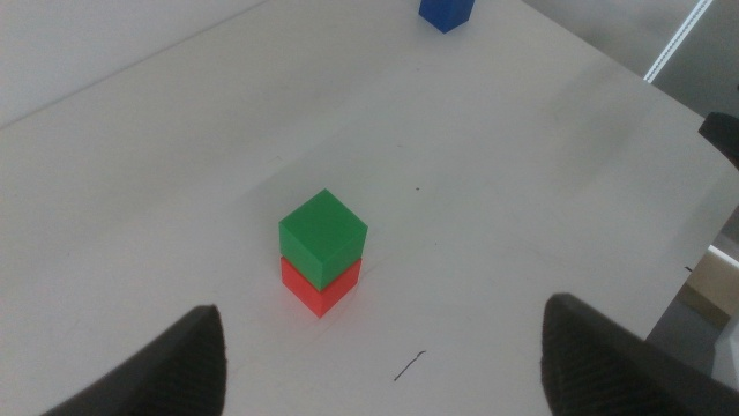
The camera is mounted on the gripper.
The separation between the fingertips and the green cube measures 283 mm.
